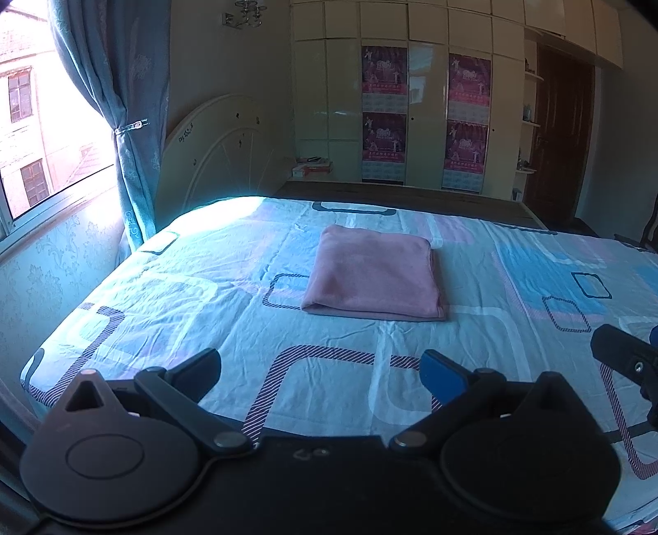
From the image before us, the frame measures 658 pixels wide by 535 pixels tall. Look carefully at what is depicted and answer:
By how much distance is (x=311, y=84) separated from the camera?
231.5 centimetres

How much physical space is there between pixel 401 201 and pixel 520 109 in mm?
1611

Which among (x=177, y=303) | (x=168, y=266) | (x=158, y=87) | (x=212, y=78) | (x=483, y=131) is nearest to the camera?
(x=177, y=303)

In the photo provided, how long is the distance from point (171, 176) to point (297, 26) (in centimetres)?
206.0

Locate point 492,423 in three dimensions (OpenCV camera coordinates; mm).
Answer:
(41, 35, 61)

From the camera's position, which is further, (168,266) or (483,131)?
(483,131)

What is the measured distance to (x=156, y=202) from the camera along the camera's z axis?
982 millimetres

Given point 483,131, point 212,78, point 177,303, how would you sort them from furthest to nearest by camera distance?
point 483,131 > point 212,78 > point 177,303

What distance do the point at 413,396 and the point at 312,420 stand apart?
13.9 centimetres

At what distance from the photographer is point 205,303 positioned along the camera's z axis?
0.545 m

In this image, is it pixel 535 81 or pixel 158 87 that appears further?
pixel 535 81

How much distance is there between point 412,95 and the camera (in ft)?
7.251

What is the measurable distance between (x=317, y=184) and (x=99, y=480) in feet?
7.891

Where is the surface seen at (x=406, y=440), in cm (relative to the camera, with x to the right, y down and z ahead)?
(1.9, 3.6, 6.0)

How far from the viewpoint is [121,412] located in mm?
61

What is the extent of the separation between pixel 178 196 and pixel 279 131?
137.8 centimetres

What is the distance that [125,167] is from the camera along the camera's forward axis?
710mm

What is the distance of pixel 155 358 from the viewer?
433 millimetres

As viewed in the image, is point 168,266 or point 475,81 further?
point 475,81

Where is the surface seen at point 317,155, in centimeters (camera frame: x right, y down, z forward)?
(-4.3, -115.2, 269.5)

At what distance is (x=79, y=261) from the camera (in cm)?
73.1

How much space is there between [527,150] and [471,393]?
3.524 meters

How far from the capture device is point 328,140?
259.5 centimetres
